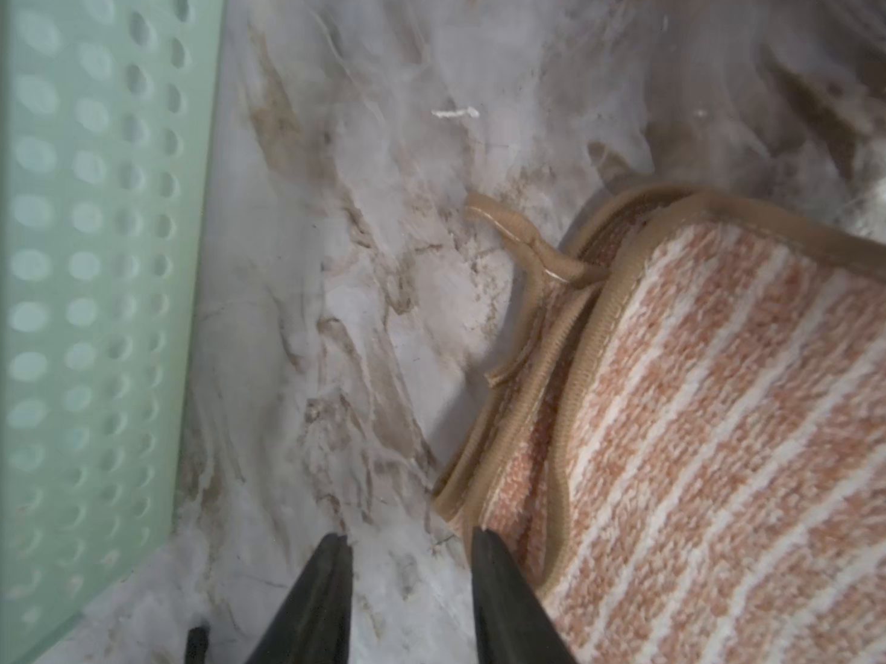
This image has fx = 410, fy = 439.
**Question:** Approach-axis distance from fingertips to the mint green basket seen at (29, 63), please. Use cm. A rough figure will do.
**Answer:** 6 cm

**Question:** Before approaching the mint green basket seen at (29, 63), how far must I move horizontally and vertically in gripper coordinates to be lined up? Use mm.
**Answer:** Left 100 mm, up 96 mm

